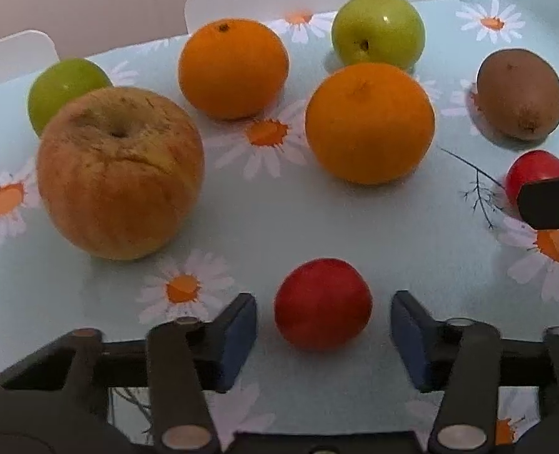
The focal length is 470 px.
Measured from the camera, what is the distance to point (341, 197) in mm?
211

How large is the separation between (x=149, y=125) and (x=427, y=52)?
0.201m

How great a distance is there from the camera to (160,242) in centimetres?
18.1

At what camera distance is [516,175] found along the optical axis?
0.183 m

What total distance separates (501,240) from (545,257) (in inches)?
0.84

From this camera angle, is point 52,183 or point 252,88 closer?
point 52,183

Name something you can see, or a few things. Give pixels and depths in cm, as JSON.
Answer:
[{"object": "small red fruit", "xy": [322, 304], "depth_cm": 14.2}, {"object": "wrinkled apple", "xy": [120, 172], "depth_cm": 15.6}, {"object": "kiwi", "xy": [519, 93], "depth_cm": 20.3}, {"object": "light blue daisy cloth", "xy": [265, 216], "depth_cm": 20.8}]

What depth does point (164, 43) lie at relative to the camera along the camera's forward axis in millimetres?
313

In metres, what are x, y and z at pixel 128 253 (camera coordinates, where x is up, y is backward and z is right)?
(-0.011, -0.177, -0.060)

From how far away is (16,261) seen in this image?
0.669 ft

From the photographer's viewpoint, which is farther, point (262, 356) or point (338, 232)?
point (338, 232)

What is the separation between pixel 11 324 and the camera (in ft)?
0.595

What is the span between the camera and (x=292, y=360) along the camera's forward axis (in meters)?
0.164

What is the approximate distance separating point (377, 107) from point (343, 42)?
8.5 cm

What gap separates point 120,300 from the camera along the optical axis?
185 millimetres

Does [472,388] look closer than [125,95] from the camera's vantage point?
Yes

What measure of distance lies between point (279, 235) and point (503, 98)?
13.1cm

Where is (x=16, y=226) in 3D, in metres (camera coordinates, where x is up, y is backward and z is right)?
(-0.002, -0.218, -0.139)
